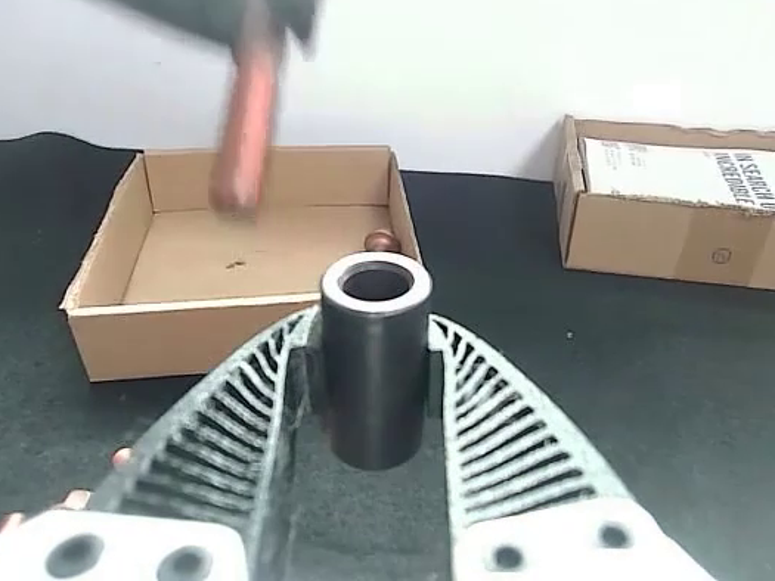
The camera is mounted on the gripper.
<question>What distance separates the open brown cardboard box from the camera? [centimetres]</question>
<answer>30.1 centimeters</answer>
<question>How wide is the black cylindrical sleeve where the fingers would close on it? [centimetres]</question>
<answer>2.1 centimeters</answer>
<question>Work out how far the black cylindrical sleeve @ (375, 390) is from the open brown cardboard box @ (189, 331). [centimetres]</question>
<answer>20.0 centimeters</answer>
<question>How long is the black cylindrical sleeve? [centimetres]</question>
<answer>4.2 centimeters</answer>
